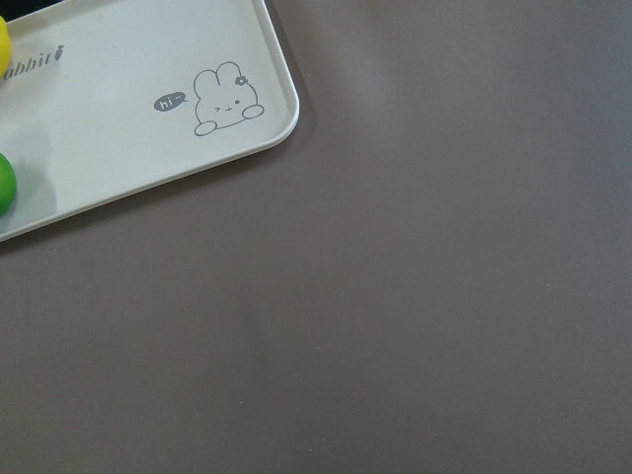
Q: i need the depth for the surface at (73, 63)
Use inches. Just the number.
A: 16.4
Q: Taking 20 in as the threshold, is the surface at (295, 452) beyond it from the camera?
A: No
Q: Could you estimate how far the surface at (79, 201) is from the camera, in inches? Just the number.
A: 14.5
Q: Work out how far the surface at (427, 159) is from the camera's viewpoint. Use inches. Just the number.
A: 13.5
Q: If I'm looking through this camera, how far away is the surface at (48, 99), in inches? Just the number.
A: 16.1
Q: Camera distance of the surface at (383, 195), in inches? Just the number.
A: 13.4
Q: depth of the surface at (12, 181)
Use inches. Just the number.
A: 14.5
